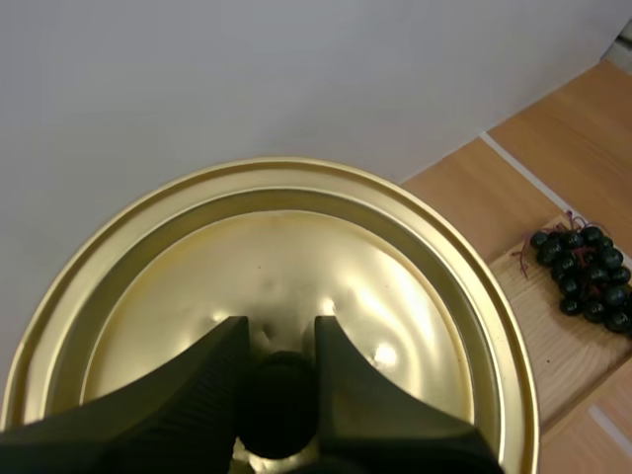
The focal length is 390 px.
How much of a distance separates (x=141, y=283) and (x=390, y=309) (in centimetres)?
9.3

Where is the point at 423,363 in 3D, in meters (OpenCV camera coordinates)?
(0.036, 0.046, 0.138)

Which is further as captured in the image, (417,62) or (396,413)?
(417,62)

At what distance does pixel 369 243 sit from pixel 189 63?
0.137m

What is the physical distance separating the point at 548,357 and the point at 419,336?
0.337 meters

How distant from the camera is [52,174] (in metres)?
0.202

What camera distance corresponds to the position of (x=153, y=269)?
0.143m

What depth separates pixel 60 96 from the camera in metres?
0.174

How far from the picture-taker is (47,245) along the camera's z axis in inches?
9.35

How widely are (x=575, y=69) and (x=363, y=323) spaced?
62.6cm

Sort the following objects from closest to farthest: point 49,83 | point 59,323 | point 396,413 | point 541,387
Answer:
1. point 396,413
2. point 59,323
3. point 49,83
4. point 541,387

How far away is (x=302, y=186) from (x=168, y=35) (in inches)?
4.21

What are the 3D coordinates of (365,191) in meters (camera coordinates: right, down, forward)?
(0.016, -0.017, 0.148)

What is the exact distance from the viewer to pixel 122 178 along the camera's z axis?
23.1 centimetres

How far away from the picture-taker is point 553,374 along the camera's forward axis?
389 mm

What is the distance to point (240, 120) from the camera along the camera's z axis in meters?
0.253

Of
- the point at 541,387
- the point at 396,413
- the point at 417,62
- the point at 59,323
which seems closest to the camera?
the point at 396,413

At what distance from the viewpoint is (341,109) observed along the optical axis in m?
0.307

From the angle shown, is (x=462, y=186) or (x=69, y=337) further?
(x=462, y=186)

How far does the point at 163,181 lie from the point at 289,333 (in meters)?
0.164

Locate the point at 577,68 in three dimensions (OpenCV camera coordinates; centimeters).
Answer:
(37.9, -25.0, 56.7)

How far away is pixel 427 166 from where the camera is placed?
513mm
